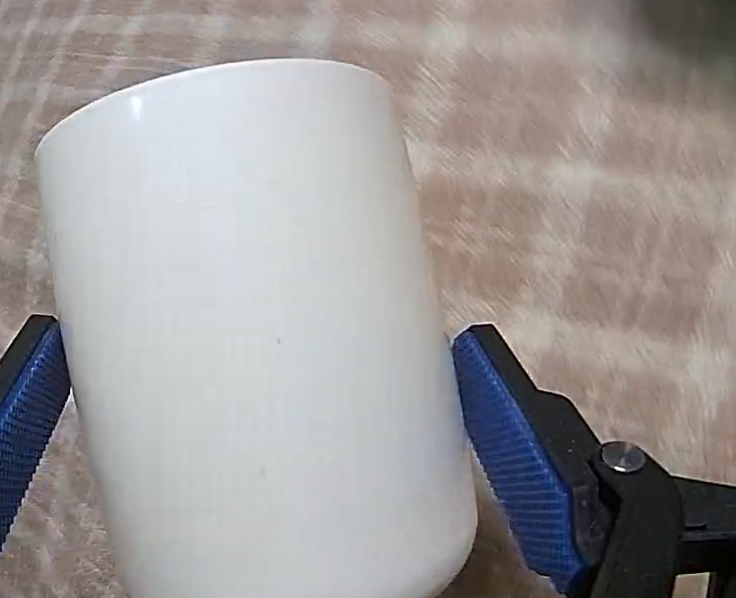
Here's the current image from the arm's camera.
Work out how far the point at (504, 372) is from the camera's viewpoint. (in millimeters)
~103 millimeters.
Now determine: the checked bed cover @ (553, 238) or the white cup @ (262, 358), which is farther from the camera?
The checked bed cover.
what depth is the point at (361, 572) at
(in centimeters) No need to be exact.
~9 centimeters.
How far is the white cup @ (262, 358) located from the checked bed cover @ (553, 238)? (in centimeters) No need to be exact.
~10 centimeters.
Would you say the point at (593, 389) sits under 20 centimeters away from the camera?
Yes.
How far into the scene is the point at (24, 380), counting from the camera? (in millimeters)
~88 millimeters.
